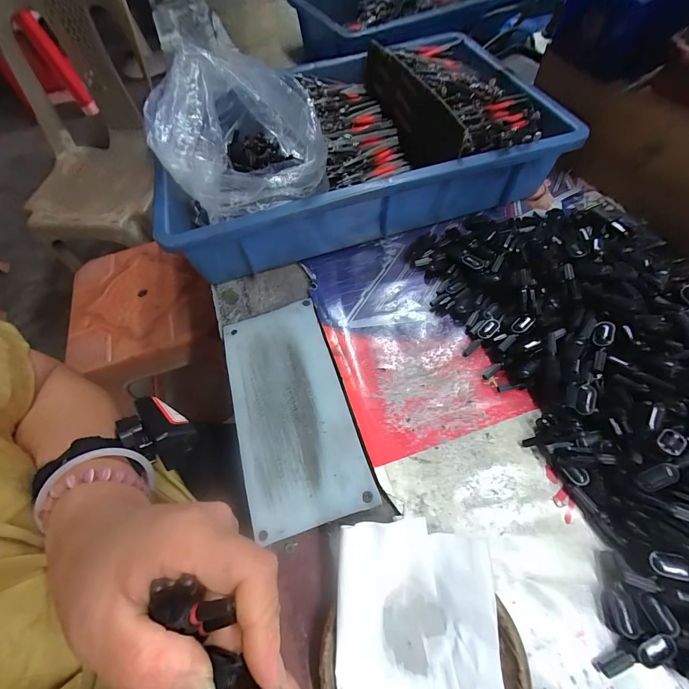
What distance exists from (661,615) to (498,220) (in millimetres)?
358

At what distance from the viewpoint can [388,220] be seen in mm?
353

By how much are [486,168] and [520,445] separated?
0.862 feet

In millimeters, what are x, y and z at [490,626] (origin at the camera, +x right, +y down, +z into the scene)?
(87, 168, 193)

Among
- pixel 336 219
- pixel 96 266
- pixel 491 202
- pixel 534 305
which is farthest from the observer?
pixel 96 266

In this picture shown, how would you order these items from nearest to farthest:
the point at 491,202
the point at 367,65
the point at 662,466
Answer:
the point at 662,466, the point at 491,202, the point at 367,65

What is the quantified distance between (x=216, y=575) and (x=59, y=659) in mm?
148

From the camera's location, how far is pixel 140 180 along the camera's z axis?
1.052m

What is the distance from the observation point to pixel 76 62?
0.964 metres

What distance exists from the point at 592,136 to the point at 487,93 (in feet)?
0.429

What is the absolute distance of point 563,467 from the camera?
240 millimetres

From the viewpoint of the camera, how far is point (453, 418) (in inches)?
10.70

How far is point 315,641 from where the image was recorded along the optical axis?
0.203m

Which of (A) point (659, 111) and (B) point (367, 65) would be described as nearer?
(A) point (659, 111)

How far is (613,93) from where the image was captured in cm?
32.7

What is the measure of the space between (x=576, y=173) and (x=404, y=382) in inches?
14.28

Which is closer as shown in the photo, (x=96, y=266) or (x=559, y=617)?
(x=559, y=617)

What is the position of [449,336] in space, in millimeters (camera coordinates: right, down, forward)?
(102, -8, 312)

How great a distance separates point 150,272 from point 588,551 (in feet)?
2.495

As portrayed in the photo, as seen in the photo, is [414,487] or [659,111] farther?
[659,111]

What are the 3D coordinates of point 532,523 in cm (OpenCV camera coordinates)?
(13.5, 12.9, 23.2)

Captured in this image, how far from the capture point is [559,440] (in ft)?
0.790

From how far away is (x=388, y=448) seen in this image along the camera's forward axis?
0.857ft
